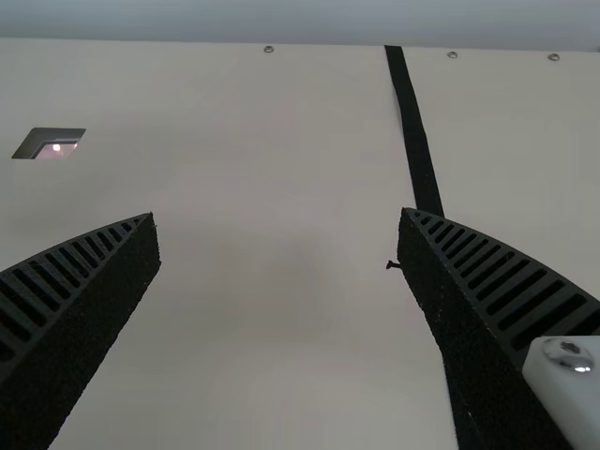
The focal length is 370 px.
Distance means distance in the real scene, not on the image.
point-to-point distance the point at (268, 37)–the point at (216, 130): 23.0 centimetres
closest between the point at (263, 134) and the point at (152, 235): the point at (152, 235)
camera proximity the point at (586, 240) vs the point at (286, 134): the point at (586, 240)
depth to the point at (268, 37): 55.0 centimetres
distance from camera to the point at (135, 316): 28.1 centimetres
